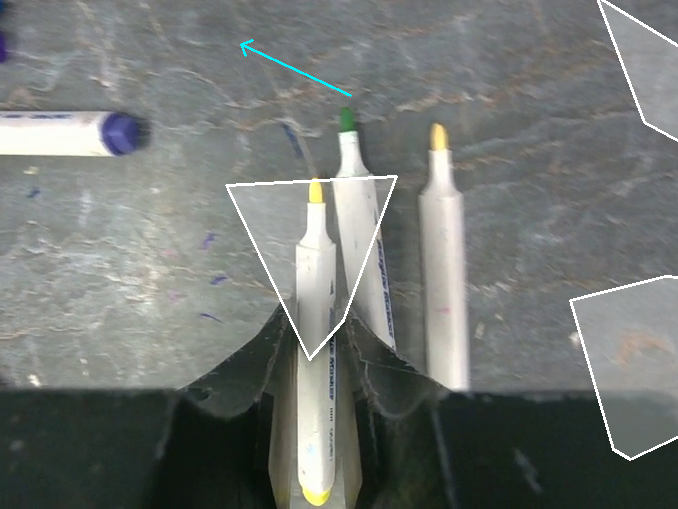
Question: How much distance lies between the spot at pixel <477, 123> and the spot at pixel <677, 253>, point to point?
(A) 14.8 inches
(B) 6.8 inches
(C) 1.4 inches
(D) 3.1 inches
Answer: D

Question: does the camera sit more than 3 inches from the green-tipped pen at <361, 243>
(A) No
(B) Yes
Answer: B

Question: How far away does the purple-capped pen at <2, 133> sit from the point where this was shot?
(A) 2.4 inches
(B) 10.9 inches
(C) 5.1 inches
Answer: C

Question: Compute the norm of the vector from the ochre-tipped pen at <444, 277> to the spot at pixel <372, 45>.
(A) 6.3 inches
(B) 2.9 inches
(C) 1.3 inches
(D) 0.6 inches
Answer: B

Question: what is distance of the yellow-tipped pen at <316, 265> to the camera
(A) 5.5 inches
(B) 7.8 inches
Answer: A

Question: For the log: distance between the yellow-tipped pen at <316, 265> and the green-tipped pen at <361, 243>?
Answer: 0.6 inches.

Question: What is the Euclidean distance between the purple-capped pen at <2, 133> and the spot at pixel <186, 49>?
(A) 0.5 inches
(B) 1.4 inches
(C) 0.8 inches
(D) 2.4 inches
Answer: D

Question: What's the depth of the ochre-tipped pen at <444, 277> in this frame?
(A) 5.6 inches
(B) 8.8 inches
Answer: A

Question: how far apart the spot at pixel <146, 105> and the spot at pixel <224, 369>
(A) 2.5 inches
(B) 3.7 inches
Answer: B

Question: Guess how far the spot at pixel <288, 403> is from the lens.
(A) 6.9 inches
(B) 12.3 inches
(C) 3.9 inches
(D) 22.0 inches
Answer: C

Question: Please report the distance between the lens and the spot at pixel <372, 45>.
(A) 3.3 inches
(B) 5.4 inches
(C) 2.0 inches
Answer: B

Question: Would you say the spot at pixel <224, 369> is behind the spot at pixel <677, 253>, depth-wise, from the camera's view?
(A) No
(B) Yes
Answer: A

